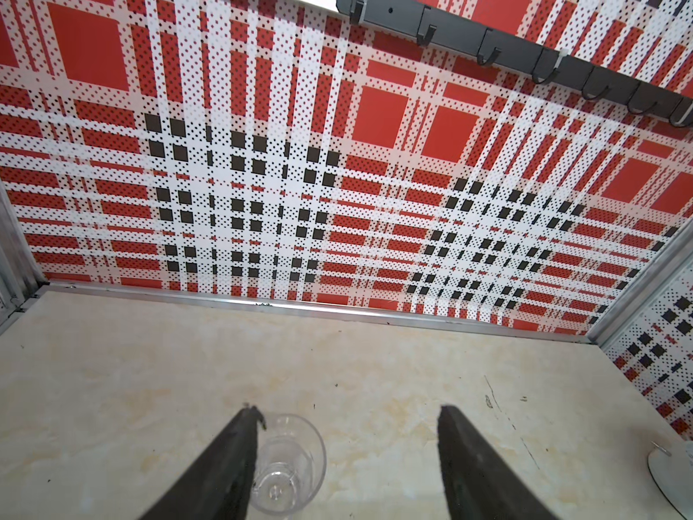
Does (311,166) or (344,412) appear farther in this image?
(311,166)

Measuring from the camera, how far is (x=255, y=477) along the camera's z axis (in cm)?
33.8

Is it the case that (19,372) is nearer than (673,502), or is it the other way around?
(19,372)

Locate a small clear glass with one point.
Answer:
(294,463)

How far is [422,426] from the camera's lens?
1.444ft

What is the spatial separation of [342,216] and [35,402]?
1.533 ft

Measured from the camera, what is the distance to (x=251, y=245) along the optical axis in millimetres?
537

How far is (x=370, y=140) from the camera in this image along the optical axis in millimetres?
448

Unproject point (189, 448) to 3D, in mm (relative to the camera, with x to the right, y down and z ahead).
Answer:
(-188, 211, 351)

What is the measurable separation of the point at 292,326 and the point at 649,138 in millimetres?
676

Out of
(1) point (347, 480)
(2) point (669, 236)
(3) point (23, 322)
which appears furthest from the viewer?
(2) point (669, 236)

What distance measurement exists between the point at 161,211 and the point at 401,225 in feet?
1.35

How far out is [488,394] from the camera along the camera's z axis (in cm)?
51.3

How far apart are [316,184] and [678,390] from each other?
824 mm

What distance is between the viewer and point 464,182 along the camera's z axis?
1.660 ft

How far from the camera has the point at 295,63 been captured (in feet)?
1.24

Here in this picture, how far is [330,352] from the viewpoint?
50.7 cm

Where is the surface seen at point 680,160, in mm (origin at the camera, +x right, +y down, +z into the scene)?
(587, -163, 510)
